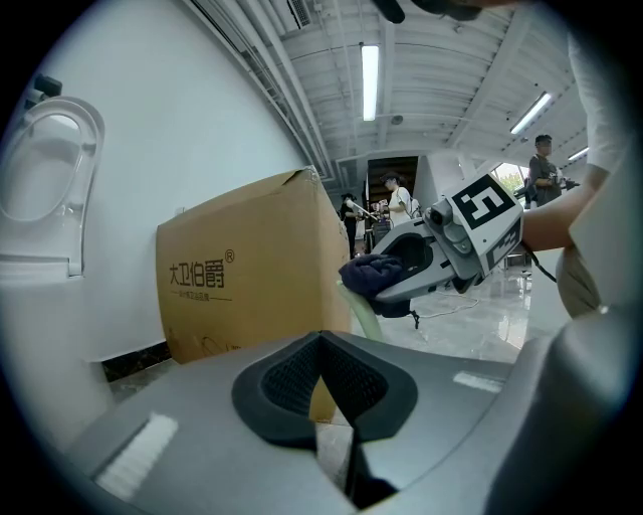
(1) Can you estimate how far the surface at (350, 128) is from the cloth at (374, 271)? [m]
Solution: 3.130 m.
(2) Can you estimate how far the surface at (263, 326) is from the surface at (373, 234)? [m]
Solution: 2.971 m.
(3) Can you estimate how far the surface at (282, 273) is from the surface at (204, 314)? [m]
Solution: 0.308 m.
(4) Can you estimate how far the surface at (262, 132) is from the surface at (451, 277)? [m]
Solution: 2.019 m.
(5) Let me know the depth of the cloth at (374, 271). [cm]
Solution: 16.8 cm.
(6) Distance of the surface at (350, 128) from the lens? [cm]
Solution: 221.1 cm.
